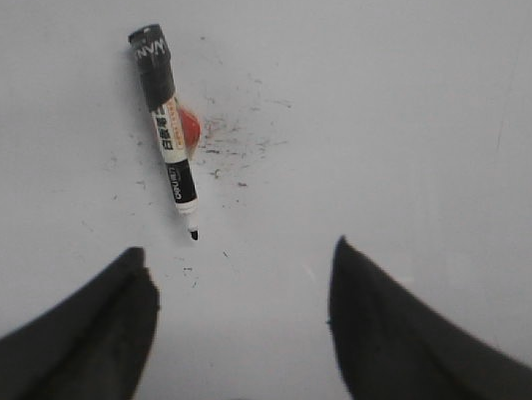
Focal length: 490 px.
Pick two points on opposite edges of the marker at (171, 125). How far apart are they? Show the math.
Actual span ≈ 11.8 cm
Endpoints: (143, 27), (196, 212)
Span in pixels = √((196 - 143)² + (212 - 27)²) = 192 px
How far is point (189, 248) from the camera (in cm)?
35.4
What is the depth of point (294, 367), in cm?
39.6
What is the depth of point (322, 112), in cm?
31.8
